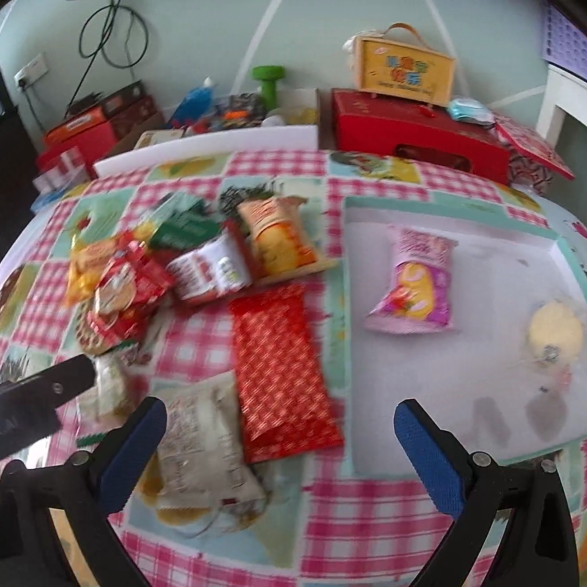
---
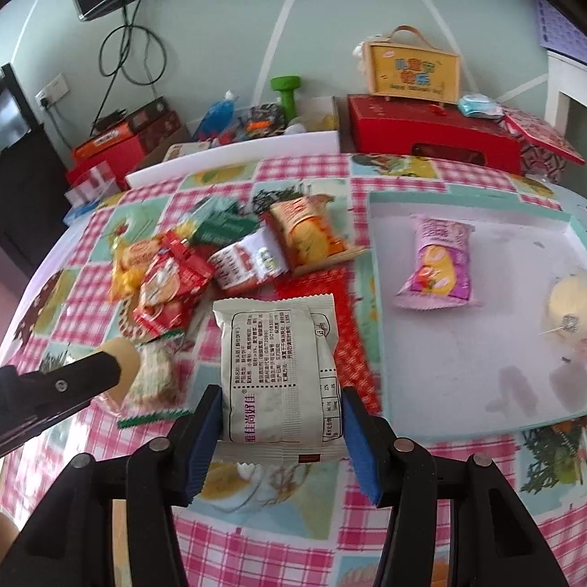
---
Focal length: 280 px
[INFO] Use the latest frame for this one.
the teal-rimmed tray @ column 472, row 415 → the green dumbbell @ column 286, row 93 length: 0.69 meters
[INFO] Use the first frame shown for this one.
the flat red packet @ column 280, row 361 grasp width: 0.06 meters
